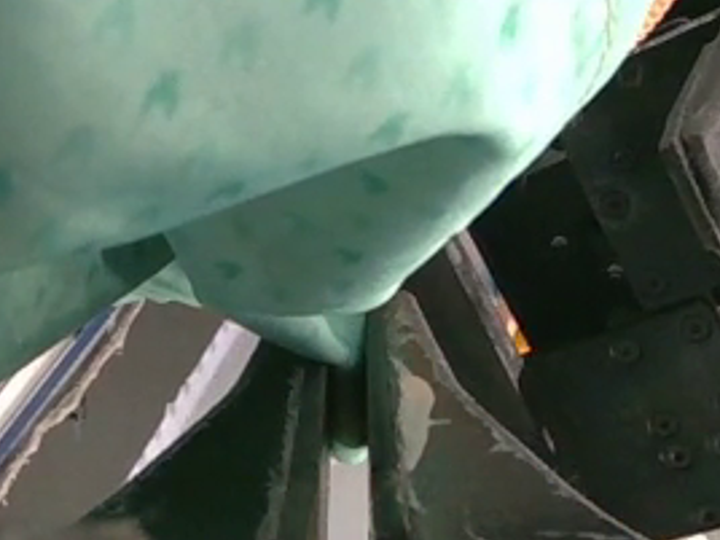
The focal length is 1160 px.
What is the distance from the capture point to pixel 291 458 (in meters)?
0.09

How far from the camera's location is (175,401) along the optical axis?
375 millimetres

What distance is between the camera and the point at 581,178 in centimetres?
22.9

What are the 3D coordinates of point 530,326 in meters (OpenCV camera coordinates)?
(0.037, 0.012, 0.252)

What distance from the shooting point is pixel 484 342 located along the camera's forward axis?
0.710ft

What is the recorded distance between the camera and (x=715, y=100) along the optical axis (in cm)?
16.5

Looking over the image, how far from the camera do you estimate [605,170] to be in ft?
0.74

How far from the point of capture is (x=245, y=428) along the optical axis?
0.10 meters

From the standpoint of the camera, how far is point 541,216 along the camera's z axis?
243 millimetres

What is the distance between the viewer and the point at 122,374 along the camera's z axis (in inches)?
13.24
